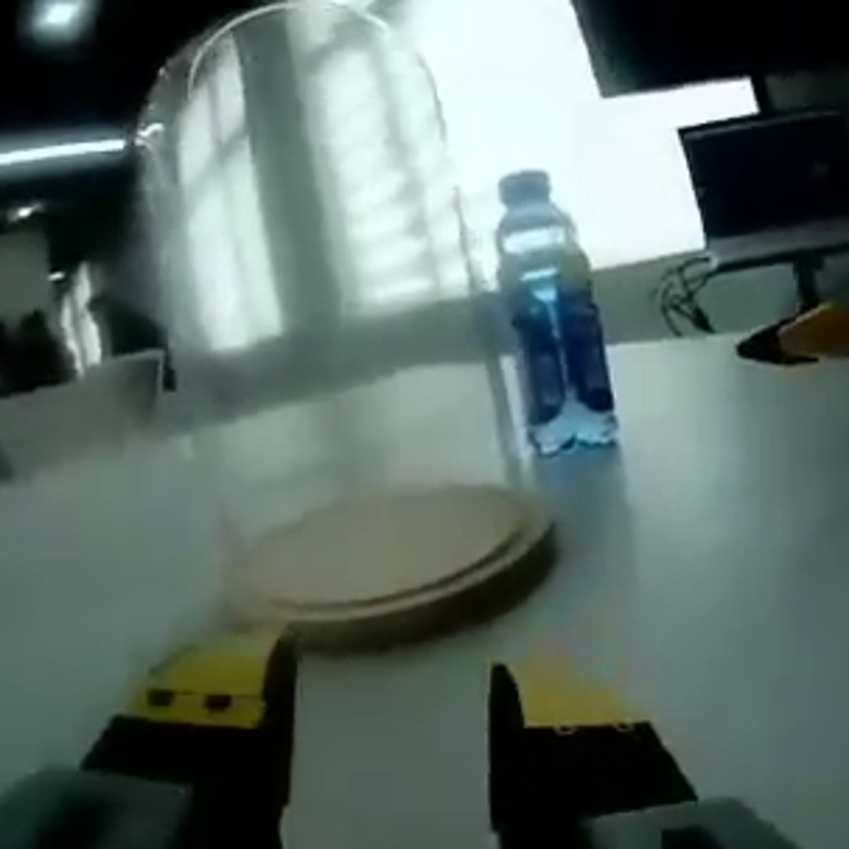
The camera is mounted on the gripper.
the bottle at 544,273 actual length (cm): 21.2
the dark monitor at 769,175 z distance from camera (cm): 94.6
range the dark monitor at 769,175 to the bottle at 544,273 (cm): 86.8
